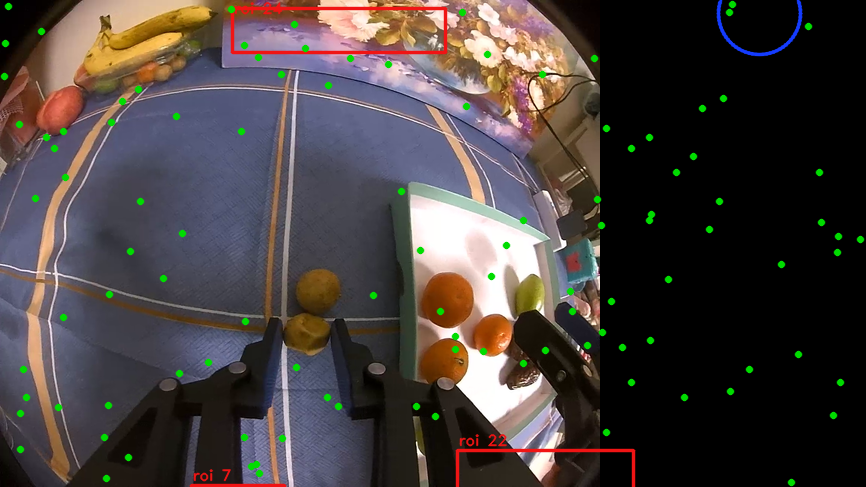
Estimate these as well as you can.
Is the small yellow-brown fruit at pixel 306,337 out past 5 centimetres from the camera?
Yes.

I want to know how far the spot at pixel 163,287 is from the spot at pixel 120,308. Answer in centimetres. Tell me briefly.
Around 3.8 centimetres.

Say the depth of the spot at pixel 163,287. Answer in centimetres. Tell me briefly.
About 12.6 centimetres from the camera.

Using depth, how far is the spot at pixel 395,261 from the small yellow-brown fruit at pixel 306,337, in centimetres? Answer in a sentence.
That's roughly 8.9 centimetres.

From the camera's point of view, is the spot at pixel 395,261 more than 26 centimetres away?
No.

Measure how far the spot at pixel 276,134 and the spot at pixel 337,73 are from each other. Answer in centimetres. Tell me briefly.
Roughly 16.1 centimetres in a straight line.

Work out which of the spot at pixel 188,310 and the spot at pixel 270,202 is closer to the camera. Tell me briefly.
Going with the spot at pixel 188,310.

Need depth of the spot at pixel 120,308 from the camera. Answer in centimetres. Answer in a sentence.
That's 11.6 centimetres.

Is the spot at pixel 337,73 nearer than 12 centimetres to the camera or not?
No.

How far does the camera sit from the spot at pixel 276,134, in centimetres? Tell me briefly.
Somewhere near 17.1 centimetres.

